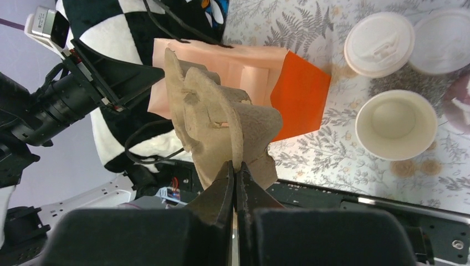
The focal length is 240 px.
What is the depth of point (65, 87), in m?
0.30
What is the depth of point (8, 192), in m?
0.34
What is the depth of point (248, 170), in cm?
12.3
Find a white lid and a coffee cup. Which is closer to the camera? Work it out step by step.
White lid: pixel (379, 44), depth ≈ 33.6 cm
Coffee cup: pixel (397, 117), depth ≈ 38.0 cm
Depths: 33.6 < 38.0
Answer: white lid
